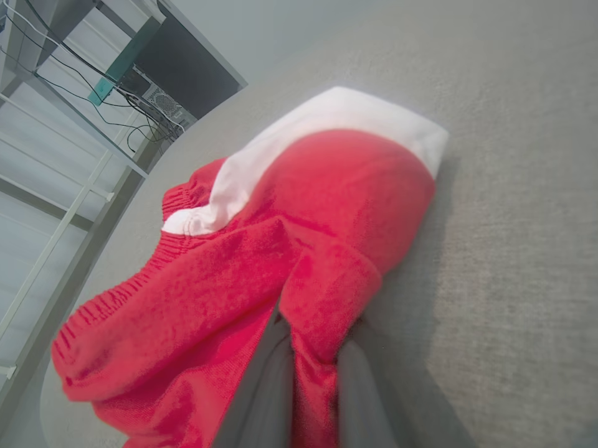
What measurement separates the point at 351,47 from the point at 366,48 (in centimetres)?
2.1

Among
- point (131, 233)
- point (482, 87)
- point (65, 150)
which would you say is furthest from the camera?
point (65, 150)

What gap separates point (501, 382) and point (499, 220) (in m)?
0.047

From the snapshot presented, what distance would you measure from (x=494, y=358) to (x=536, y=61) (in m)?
0.108

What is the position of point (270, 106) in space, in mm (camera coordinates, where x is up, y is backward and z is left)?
(103, -279, 25)

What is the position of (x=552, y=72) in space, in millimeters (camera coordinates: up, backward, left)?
(53, -105, -89)

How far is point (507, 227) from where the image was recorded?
0.292 feet

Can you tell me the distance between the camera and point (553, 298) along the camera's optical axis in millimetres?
73

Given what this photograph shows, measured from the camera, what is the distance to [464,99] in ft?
0.412

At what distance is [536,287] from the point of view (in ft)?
0.251

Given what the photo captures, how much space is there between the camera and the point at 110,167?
77.74 inches

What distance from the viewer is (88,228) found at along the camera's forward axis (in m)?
1.812

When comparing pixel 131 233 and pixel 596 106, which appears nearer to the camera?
pixel 596 106

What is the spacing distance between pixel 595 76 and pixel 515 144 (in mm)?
31

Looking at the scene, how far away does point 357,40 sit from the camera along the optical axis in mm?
229

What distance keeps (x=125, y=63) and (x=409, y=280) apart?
4.552 feet

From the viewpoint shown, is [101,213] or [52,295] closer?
[52,295]

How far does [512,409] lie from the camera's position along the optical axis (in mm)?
68

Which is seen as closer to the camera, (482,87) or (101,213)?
(482,87)

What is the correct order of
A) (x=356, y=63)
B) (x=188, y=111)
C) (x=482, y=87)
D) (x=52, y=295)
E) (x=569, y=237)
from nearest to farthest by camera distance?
(x=569, y=237) < (x=482, y=87) < (x=356, y=63) < (x=188, y=111) < (x=52, y=295)

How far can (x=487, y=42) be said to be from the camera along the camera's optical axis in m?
0.134

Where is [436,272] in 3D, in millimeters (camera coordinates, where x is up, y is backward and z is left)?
(-16, -97, -45)

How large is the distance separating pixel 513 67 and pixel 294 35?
0.643 meters
